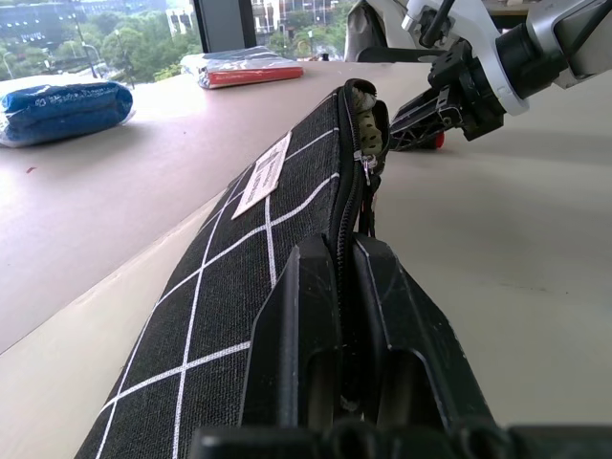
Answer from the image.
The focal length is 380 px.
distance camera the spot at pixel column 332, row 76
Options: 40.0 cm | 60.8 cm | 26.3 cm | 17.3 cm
60.8 cm
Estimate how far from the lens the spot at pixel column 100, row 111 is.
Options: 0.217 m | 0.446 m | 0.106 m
0.446 m
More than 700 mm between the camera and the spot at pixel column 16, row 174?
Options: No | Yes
No
